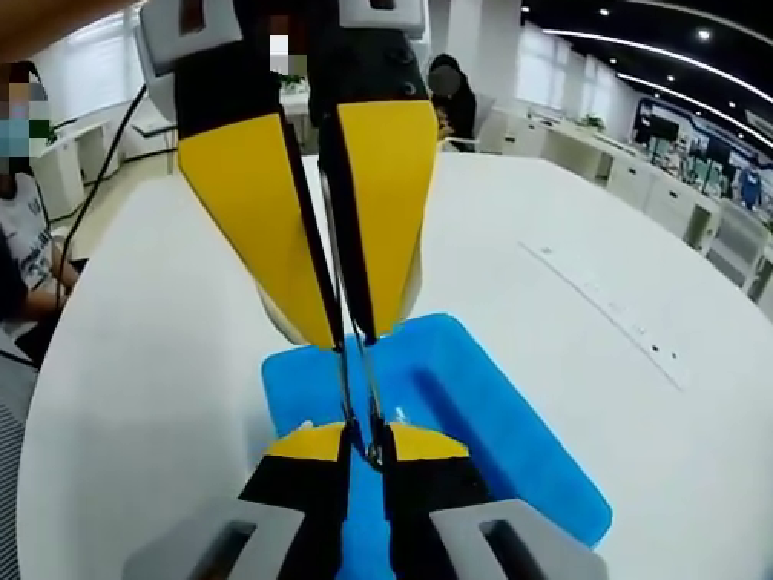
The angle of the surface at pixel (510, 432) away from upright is 6 degrees.
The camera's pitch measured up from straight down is 52 degrees.
